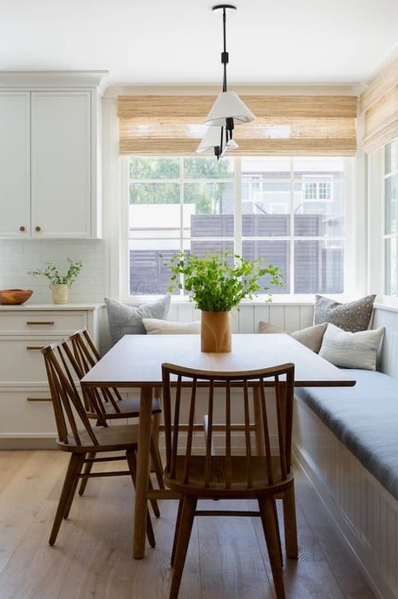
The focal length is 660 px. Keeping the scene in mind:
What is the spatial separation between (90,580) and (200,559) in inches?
18.6

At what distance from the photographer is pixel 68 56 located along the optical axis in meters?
4.20

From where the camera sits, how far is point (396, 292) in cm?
451

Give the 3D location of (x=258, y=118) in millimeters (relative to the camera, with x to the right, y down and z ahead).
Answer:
(441, -1333, 4850)

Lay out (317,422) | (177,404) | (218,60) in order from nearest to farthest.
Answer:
(177,404)
(317,422)
(218,60)

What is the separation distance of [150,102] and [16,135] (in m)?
0.99

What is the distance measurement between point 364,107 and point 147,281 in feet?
6.69

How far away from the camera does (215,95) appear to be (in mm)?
4843

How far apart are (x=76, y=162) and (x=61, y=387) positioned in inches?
82.7

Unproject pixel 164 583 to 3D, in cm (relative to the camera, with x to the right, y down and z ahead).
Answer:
(-13, 107, 251)

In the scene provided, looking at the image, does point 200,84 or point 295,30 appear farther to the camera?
point 200,84

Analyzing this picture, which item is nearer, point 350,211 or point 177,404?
point 177,404

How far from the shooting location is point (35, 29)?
370 cm

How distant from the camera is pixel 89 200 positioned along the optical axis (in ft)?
15.0

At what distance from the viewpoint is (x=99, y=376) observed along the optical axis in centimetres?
254

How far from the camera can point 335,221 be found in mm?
5018

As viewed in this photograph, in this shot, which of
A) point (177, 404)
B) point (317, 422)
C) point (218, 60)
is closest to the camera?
point (177, 404)

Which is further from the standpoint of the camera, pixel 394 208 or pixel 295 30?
pixel 394 208

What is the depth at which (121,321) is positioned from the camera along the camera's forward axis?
4.59 m

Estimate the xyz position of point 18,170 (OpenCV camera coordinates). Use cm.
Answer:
(-125, -89, 456)

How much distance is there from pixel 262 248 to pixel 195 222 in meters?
0.54

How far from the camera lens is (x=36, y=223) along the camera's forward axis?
4.58m

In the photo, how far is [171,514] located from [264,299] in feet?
6.80
